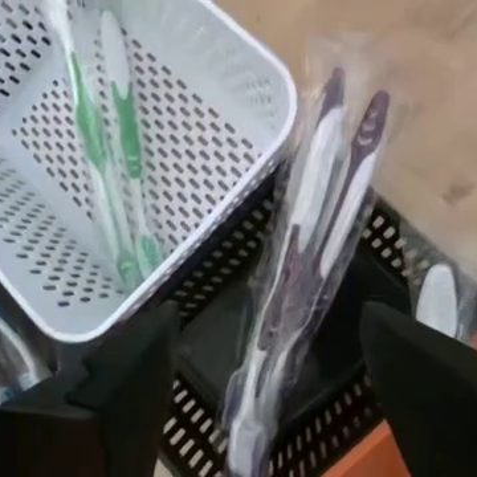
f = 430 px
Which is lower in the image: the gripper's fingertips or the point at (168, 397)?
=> The point at (168, 397).
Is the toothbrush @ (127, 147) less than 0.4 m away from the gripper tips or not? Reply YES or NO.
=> YES.
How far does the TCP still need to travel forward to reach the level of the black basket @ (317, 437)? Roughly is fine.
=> 0.07 m.
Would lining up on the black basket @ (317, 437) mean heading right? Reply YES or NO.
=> YES.
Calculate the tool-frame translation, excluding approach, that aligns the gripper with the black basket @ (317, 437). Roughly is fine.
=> 0.04 m to the right, 0.11 m down.
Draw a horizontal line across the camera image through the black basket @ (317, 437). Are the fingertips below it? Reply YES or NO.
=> NO.
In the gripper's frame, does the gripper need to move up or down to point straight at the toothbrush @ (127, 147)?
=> Up.
